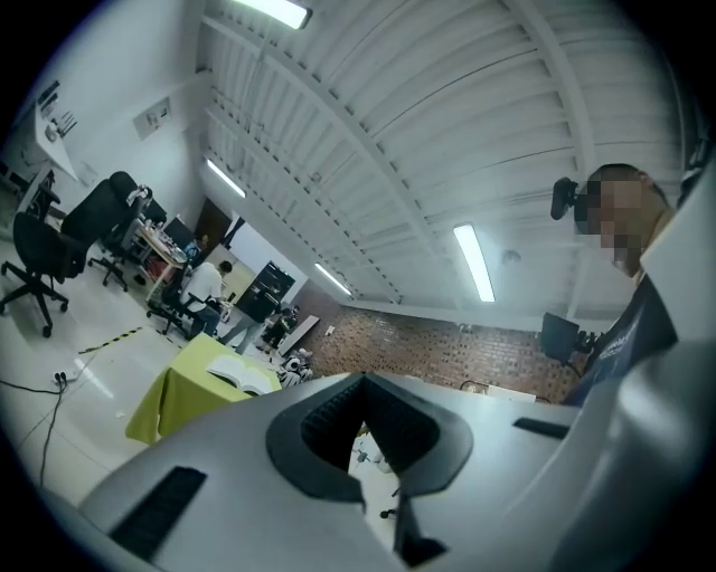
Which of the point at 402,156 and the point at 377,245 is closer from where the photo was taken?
the point at 402,156

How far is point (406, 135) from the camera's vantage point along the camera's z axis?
4.095 ft

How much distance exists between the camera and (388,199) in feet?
6.50

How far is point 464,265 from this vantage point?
217.8 cm

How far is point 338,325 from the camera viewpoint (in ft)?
15.90

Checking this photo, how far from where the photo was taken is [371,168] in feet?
4.92

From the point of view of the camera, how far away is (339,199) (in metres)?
2.39

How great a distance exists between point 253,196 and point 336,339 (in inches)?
167.73

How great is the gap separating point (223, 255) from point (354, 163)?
5881 millimetres

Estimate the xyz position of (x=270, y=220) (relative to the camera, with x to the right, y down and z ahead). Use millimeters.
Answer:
(-2337, -1718, 3866)

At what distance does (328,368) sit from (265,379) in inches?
134.79

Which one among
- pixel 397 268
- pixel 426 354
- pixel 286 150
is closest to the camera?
pixel 286 150

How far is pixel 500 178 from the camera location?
1.11 meters

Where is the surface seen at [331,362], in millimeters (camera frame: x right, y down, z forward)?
(-744, 1873, 3986)

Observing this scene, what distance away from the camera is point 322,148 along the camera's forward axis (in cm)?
174.2

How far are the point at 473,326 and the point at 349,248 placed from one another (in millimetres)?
2539

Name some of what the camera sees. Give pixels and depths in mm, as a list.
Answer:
- book [241,377]: 665 mm

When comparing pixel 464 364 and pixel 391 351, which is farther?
pixel 391 351
